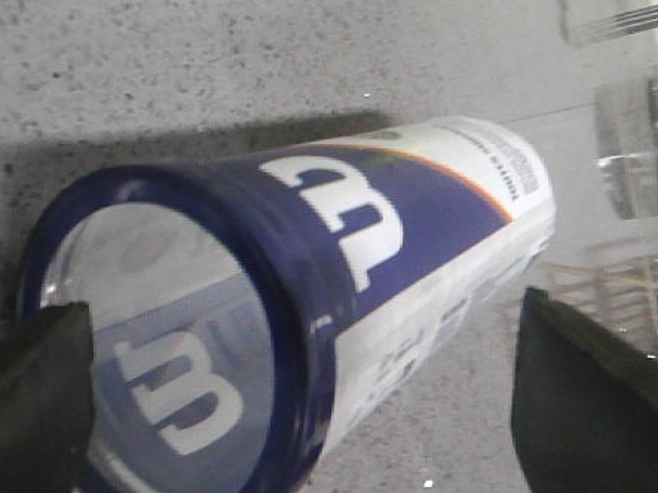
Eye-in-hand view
Question: Which one is farther, camera-wise: the spot at (459,156) or the spot at (410,272)?
Answer: the spot at (459,156)

Question: Taking the spot at (104,327) as the closer one, how much farther is the spot at (214,152)?
Answer: approx. 2.6 in

Question: Relative to the camera, is the spot at (158,306) nearer than the spot at (134,195)?
Answer: no

Question: Estimate the camera's range to the spot at (351,336).
Answer: approx. 5.5 in

